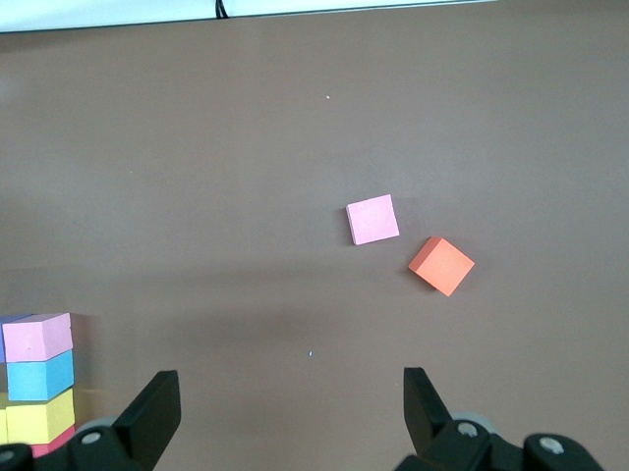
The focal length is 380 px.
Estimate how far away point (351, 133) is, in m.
0.597
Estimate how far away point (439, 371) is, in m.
0.604
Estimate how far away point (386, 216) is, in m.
0.542
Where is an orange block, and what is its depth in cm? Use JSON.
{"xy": [439, 262], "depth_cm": 54.0}
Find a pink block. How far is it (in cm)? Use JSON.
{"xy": [371, 216], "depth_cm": 54.3}
